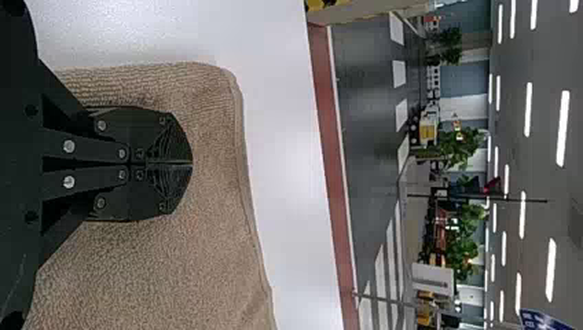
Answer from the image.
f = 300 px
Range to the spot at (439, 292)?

~6770 mm

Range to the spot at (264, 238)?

~323 mm

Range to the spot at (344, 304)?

~3126 mm

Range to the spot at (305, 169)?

~407 mm

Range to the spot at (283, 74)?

~358 mm

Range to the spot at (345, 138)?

~3268 mm

